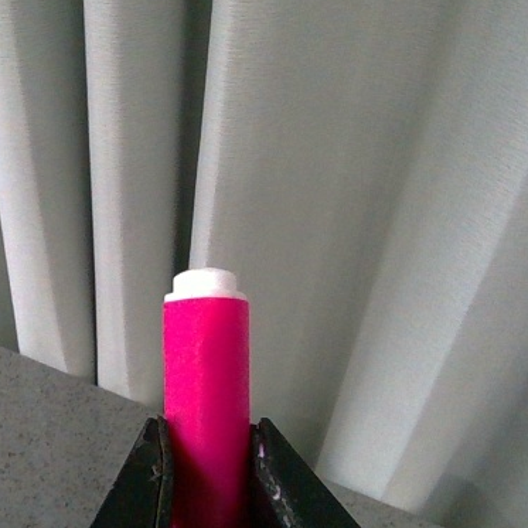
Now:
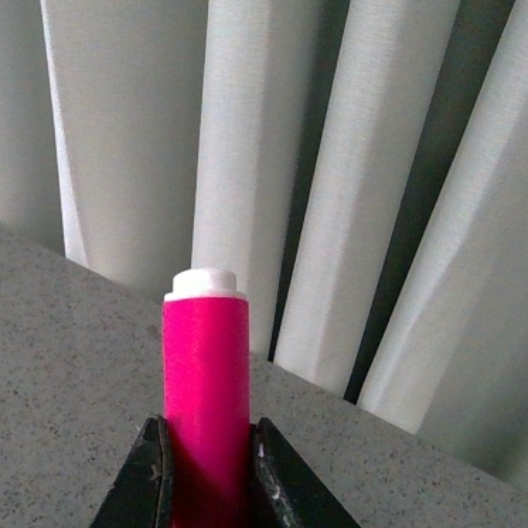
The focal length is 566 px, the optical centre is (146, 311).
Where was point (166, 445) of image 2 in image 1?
on the gripper
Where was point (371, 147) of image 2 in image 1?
[127, 191]
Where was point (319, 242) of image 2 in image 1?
[106, 274]
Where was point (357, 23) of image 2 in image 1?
[91, 88]
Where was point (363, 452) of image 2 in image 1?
hidden
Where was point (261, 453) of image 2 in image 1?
on the gripper
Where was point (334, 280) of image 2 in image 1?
[126, 307]
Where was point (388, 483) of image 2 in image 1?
hidden
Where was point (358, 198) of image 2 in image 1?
[127, 234]
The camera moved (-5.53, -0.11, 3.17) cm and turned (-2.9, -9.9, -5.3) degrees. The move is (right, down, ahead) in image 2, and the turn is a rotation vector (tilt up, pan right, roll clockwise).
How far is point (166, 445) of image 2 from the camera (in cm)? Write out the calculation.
Same point in image 1: it moves with the camera, so can't triangulate
Depth by eye: about 9.0 cm
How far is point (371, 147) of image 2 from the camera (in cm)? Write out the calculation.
Same point in image 1: (127, 191)
Lens distortion: small
With the camera's turn undone = (127, 191) rotated by (2.9, 9.9, 5.3) degrees = (238, 163)
Shift in x = 238 - 371 = -133 px
Pixels from centre = 238 - 146 = 92 px
Depth = (focal length * move right - pixels from centre * move ahead) / shift = (566 * (-5.53) - 92 * 3.17) / (-133) = (-3129.98 - 291.64) / (-133) = -3421.62 / (-133) = 25.7 cm
